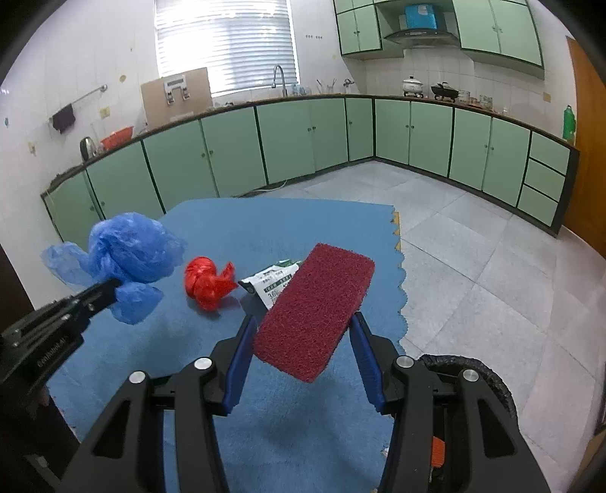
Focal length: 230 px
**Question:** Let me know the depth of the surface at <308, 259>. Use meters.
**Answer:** Around 0.141 meters.

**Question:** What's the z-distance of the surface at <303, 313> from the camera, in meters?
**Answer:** Around 0.118 meters.

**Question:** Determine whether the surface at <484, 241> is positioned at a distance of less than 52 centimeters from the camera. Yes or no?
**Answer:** No.

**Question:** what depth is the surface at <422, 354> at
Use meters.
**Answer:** Around 0.670 meters.

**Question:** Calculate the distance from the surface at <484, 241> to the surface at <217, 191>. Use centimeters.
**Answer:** Around 186.9 centimeters.

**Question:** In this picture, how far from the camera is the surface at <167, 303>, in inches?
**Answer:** Around 11.1 inches.

